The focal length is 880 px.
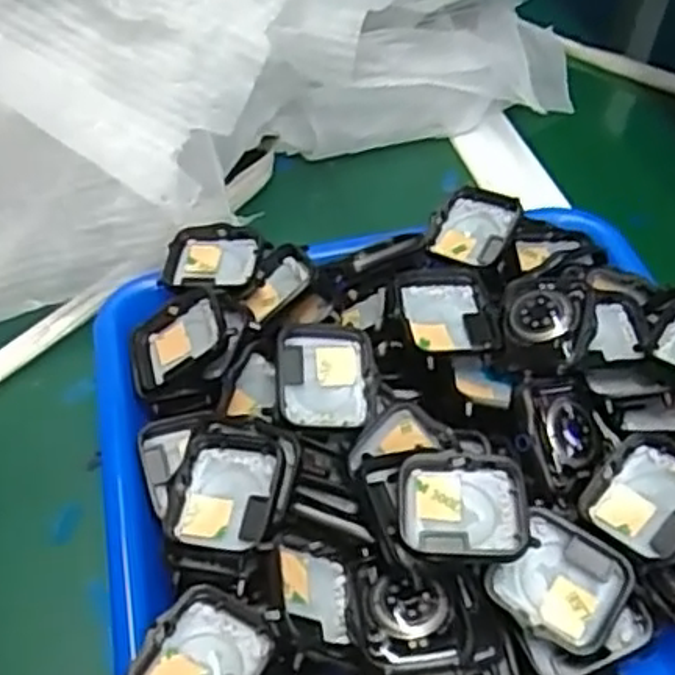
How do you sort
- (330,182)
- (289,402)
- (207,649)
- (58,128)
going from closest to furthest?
(207,649) < (289,402) < (58,128) < (330,182)

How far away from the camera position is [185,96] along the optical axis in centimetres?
37.7

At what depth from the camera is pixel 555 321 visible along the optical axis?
1.120 ft

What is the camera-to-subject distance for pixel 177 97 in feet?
1.238

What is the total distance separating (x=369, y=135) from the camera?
48.6cm

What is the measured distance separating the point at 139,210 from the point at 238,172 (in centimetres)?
9.0

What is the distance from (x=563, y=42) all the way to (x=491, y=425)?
0.321 m

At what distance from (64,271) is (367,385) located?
0.516 feet

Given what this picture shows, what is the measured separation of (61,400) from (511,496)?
0.204 metres

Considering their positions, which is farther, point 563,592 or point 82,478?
point 82,478

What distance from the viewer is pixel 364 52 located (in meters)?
0.448

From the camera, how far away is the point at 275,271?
15.59 inches

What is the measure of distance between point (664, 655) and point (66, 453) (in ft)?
0.805

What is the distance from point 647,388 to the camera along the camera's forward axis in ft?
1.120

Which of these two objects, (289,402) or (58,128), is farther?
(58,128)

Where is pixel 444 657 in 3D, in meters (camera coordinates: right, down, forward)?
(0.033, 0.099, 0.286)

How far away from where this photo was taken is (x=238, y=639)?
297 mm

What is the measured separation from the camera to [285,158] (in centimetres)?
49.3

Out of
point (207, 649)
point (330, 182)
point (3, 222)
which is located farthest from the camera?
point (330, 182)

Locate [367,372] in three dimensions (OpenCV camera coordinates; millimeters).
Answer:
(11, 13, 341)

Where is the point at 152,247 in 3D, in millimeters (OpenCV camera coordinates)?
(-86, -42, 402)

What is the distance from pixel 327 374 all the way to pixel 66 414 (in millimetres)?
128

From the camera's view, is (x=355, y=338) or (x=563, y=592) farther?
(x=355, y=338)
